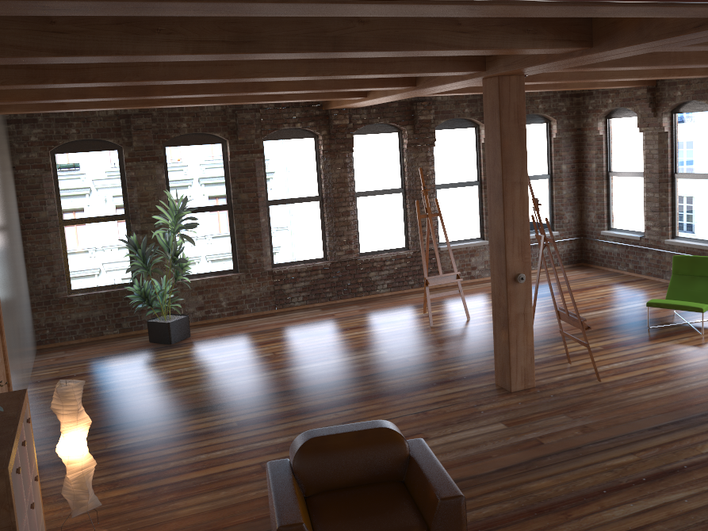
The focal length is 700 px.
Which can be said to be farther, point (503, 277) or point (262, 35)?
point (503, 277)

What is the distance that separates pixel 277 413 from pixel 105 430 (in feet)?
5.31

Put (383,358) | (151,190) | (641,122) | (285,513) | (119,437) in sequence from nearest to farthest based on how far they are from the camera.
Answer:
1. (285,513)
2. (119,437)
3. (383,358)
4. (151,190)
5. (641,122)

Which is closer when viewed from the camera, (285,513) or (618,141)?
(285,513)

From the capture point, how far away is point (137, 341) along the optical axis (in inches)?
391

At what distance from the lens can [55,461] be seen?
20.3 feet

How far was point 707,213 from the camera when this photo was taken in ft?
34.3

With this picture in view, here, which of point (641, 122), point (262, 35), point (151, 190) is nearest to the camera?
point (262, 35)

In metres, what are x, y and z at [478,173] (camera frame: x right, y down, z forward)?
(2.18, -1.62, 12.22)

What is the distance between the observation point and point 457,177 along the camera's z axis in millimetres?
12094

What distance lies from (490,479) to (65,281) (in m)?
7.04

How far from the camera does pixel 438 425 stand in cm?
632

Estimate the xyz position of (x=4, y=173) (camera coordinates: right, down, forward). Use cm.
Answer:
(-413, -108, 832)

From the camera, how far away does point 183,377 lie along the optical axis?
8.19 meters

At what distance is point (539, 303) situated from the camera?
10454 millimetres

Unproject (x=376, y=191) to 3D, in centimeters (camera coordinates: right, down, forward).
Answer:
(38, -123, 1155)

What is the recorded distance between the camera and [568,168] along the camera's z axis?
1269cm

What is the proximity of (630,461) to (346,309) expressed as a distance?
19.7ft

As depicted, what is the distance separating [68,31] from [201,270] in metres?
7.09

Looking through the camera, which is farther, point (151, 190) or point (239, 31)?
point (151, 190)

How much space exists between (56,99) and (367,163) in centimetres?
581

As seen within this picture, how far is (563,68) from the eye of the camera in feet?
20.2

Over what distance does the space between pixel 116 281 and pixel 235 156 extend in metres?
2.52
